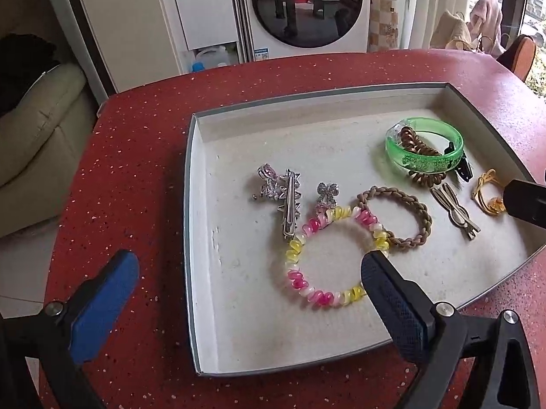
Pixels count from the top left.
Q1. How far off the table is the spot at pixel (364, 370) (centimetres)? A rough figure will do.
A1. 0 centimetres

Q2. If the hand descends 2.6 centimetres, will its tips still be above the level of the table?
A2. yes

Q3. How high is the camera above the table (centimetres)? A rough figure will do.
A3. 17 centimetres

